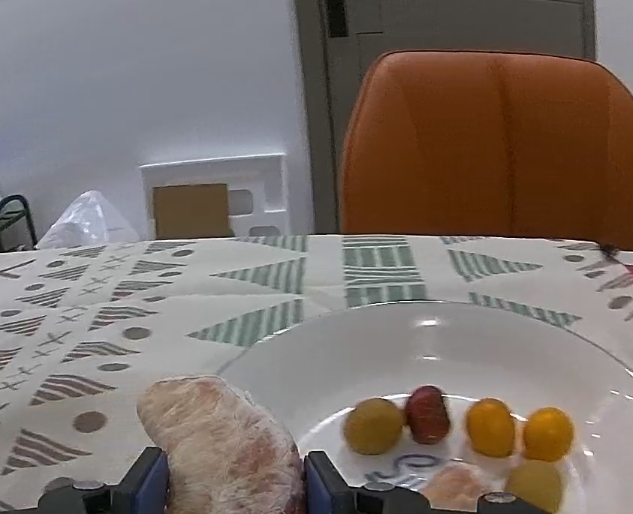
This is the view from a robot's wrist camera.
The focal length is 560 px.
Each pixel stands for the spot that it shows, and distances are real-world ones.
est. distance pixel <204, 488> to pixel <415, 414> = 14.1cm
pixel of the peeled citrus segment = <230, 491>
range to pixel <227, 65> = 159.7cm
